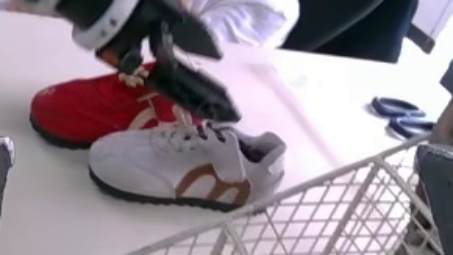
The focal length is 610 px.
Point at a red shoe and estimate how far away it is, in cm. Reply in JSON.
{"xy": [74, 113], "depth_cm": 52.8}
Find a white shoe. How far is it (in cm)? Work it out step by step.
Pixel: (171, 165)
Edge pixels: (89, 154), (282, 174)
Size in pixels = √((282 - 89)² + (174 - 154)²) = 194 px
True size ≈ 16.6 cm
Distance = focal length · true size / size in pixels = 610 · 16.6 / 194 = 52.2 cm
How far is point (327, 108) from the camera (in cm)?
75.2
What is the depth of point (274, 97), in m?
0.75
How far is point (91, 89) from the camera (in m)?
0.54
